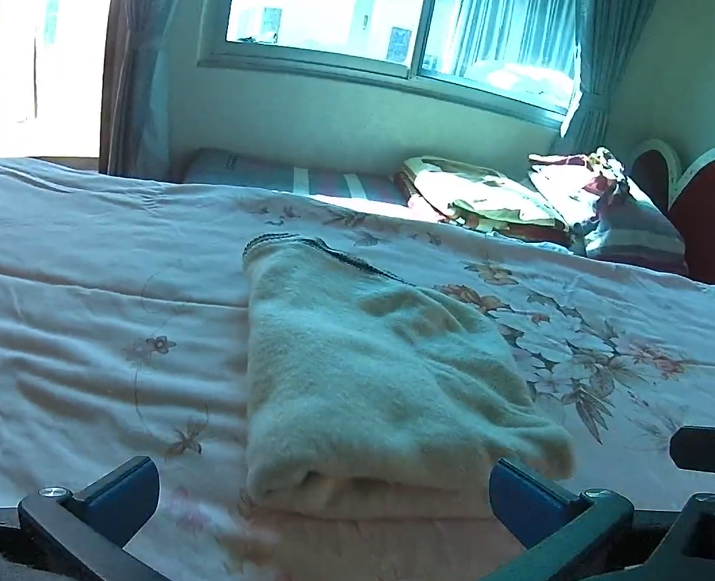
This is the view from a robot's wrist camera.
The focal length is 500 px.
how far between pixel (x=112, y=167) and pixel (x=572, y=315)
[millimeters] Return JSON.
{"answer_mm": 1872}

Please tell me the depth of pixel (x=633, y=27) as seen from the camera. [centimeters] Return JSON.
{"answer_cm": 186.0}

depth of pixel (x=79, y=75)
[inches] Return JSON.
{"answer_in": 119.7}

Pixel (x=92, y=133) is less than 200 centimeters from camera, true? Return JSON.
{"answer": false}

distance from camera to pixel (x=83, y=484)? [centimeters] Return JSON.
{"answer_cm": 24.1}

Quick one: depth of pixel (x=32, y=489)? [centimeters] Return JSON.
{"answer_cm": 22.5}

